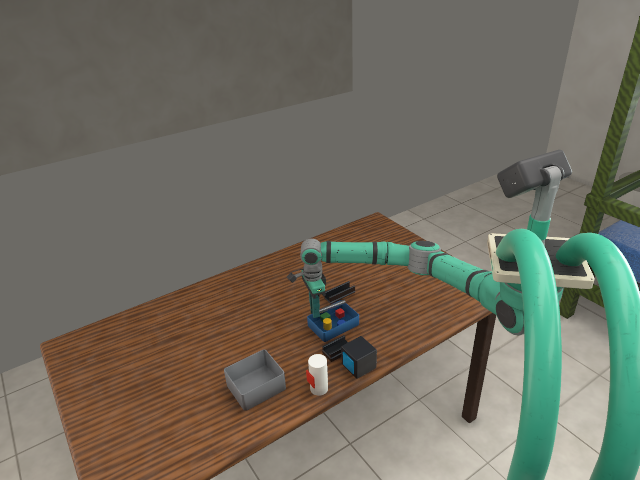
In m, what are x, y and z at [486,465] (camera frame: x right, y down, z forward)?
(0.762, 1.032, 2.300)

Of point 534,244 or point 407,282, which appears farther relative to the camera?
point 407,282

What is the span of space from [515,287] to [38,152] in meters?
5.581

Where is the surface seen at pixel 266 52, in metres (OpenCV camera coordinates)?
(-0.685, -2.402, 6.440)

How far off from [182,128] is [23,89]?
68.19 inches

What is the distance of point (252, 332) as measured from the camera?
1.943m

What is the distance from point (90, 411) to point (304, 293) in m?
0.906

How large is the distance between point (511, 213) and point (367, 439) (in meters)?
2.557

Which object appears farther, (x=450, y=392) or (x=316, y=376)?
(x=450, y=392)

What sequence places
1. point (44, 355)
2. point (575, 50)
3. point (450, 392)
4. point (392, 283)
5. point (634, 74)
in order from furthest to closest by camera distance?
1. point (575, 50)
2. point (450, 392)
3. point (634, 74)
4. point (392, 283)
5. point (44, 355)

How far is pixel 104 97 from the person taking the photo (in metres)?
5.576

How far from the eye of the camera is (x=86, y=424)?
1.608 metres

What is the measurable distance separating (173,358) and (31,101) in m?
4.551

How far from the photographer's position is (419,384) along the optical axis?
2.716 m

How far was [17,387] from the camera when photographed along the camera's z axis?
2808mm

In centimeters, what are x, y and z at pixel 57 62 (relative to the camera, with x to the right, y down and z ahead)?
(-270.5, -182.9, 518.0)

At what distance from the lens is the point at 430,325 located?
1.938 metres

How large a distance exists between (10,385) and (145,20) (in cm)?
417.1

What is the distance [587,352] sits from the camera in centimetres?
286.6

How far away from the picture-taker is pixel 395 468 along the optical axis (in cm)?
230.5

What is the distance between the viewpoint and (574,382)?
2687mm

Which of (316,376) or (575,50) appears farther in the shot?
(575,50)

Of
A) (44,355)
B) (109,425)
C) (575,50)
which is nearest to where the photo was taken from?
(109,425)
